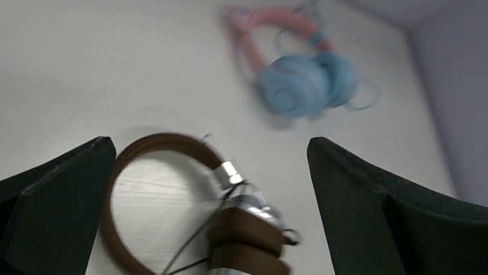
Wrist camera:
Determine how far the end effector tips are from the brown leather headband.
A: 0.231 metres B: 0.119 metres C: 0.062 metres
A: 0.231 metres
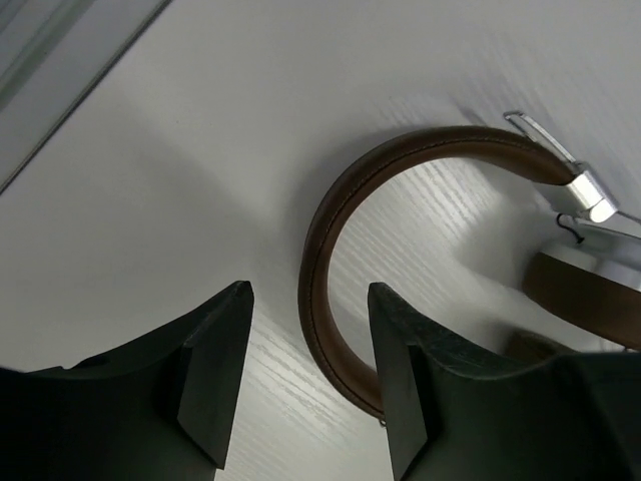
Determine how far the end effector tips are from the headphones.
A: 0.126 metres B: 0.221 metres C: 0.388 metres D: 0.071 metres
A: 0.126 metres
